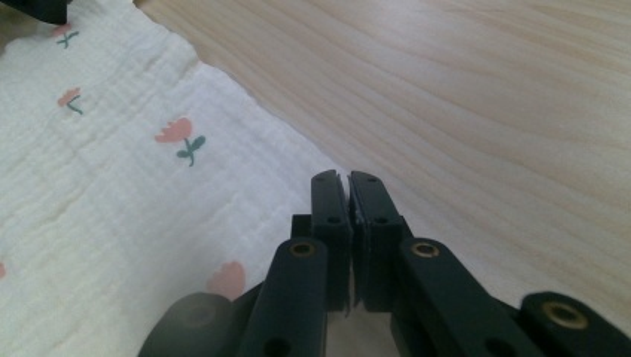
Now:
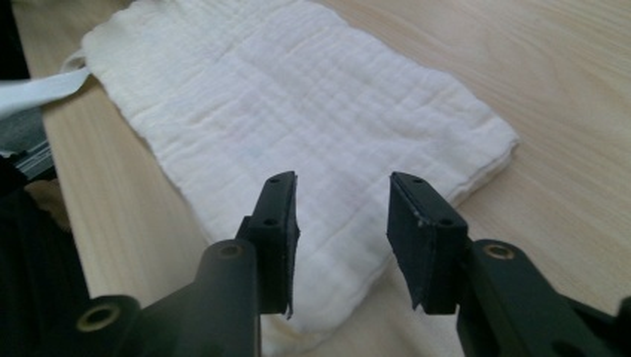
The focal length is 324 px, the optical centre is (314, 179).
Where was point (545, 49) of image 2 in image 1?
hidden
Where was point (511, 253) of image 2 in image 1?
on the gripper
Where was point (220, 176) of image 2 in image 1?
out of view
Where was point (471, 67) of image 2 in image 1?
hidden
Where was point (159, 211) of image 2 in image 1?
out of view
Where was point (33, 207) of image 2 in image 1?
out of view
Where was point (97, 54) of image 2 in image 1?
out of view
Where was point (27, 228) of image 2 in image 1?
out of view
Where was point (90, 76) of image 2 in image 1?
out of view
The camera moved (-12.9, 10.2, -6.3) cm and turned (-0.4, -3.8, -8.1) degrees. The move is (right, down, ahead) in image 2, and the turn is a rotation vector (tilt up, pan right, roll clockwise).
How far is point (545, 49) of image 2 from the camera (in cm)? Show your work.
Match in image 1: hidden, so can't triangulate
Estimated depth ≈ 17.4 cm
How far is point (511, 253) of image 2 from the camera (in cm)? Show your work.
Match in image 1: it moves with the camera, so can't triangulate
Estimated depth ≈ 6.7 cm
